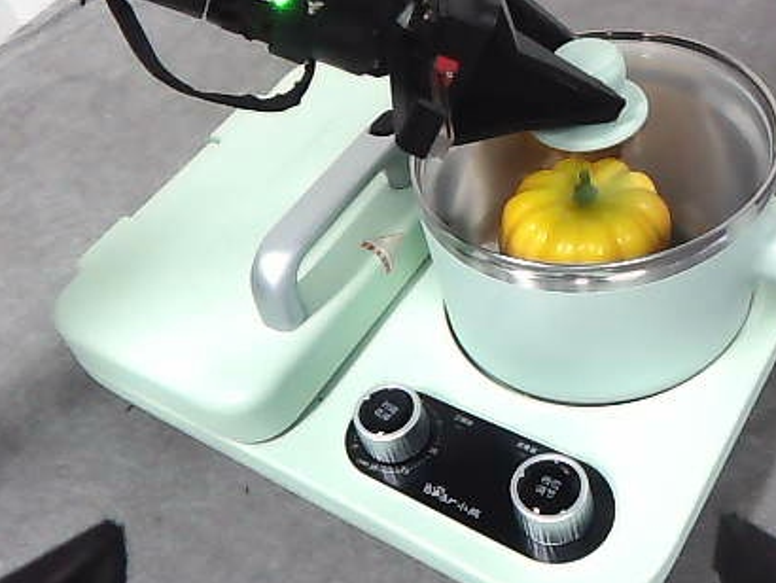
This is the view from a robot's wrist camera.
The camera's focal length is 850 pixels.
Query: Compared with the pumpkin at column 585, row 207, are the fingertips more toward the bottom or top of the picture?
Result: bottom
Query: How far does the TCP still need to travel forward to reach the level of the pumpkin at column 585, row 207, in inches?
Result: 11.6
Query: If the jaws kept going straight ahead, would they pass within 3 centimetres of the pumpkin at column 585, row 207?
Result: no
